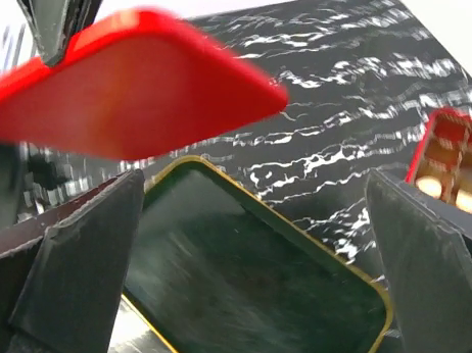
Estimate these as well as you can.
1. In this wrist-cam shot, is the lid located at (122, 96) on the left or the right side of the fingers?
left
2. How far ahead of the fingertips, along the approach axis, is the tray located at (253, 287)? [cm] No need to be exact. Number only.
7
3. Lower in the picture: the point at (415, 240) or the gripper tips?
the point at (415, 240)
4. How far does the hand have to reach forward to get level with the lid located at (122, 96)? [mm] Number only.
101
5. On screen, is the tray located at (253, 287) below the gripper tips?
yes
